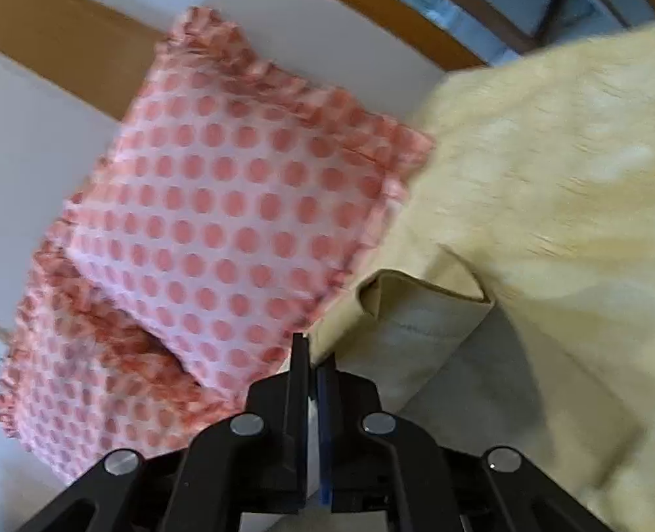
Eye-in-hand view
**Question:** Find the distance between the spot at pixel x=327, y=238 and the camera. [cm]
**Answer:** 41.6 centimetres

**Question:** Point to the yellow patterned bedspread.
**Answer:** x=642, y=224

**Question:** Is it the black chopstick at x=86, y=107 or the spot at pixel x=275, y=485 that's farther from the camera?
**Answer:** black chopstick not found

